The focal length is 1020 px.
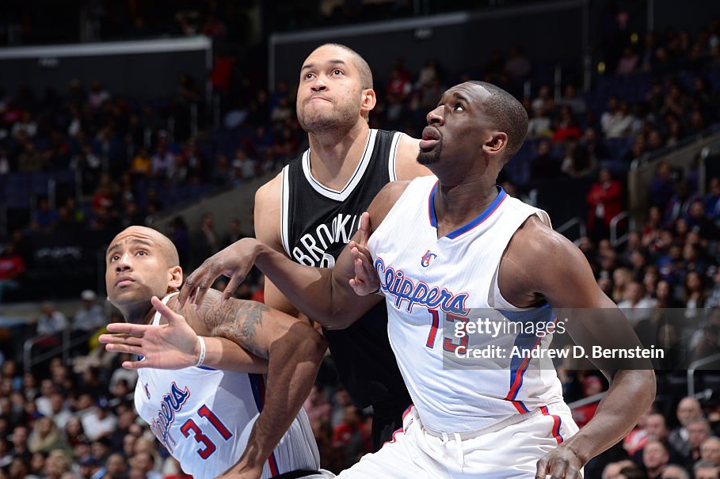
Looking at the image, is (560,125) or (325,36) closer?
(560,125)

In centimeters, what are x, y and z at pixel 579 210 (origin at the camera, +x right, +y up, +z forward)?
(290, 39, 1352)

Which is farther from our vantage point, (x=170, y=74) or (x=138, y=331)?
(x=170, y=74)

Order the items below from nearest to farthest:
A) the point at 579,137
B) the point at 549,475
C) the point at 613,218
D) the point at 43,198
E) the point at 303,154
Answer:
the point at 549,475 → the point at 303,154 → the point at 613,218 → the point at 579,137 → the point at 43,198

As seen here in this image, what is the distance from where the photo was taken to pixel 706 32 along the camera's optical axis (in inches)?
678

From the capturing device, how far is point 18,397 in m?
13.8

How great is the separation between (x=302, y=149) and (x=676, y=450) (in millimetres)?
11015

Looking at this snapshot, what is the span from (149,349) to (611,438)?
1723mm

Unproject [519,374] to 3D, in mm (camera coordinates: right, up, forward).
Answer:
(565, -478, 3629)

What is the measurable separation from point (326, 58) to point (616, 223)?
919 cm

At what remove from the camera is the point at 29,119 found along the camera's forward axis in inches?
869

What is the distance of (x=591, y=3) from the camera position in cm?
2025

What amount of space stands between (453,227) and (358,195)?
3.36 ft

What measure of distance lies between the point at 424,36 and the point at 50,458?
44.9 ft

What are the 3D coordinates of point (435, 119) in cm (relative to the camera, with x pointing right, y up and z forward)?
(28, 45, 381)

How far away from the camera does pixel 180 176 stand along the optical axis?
19.5m

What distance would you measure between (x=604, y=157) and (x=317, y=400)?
653 cm

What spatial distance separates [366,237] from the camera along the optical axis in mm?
4008

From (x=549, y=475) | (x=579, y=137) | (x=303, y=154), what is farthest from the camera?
(x=579, y=137)

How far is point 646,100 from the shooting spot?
16.0 metres

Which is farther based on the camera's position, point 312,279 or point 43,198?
point 43,198

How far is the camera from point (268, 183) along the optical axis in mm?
5141

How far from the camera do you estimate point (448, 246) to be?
3.70 metres
